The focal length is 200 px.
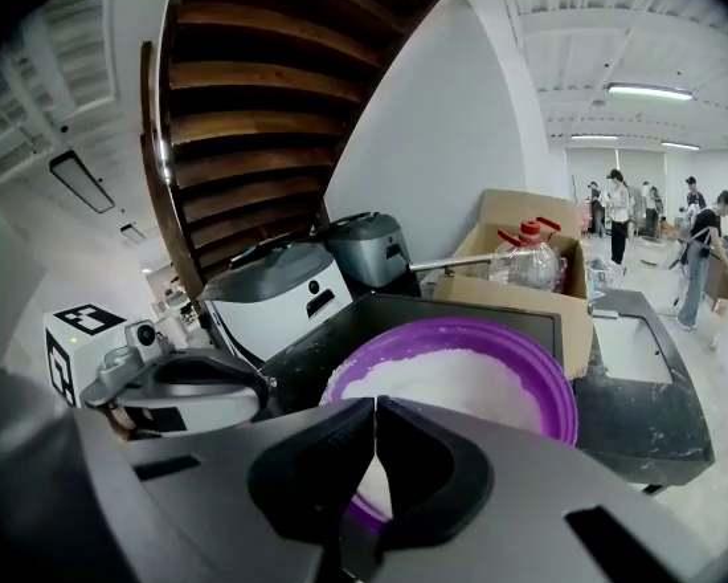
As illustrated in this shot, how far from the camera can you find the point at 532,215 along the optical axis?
2.752 feet

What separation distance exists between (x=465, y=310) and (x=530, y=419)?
37.9 centimetres

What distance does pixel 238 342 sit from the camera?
0.695 metres

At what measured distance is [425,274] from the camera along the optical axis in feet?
4.955

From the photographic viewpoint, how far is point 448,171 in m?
1.106

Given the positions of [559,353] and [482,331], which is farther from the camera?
[559,353]

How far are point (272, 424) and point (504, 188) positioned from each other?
1.411 metres

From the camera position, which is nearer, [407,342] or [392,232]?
[407,342]

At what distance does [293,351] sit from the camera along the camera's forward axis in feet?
1.644

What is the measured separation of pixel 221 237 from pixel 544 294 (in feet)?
6.384

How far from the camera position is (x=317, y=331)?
1.857ft

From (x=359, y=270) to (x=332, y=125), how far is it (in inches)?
43.42

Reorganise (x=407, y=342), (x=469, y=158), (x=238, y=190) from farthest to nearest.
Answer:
(x=238, y=190) → (x=469, y=158) → (x=407, y=342)

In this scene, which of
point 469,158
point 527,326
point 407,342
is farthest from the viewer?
point 469,158

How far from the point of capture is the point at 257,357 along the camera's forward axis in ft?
2.233

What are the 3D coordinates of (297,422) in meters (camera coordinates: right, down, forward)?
(-0.028, 0.054, 0.072)

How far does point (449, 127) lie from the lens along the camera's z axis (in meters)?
0.959

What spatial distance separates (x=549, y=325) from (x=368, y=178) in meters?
1.537

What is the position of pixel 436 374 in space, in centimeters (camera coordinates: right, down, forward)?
(7.0, 8.1, 17.9)

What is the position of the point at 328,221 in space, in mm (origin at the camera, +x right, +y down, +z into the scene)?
(-375, -738, 2061)

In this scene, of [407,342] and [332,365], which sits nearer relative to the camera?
[407,342]

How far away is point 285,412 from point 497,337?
1.182ft

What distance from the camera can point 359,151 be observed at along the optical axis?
137.7cm
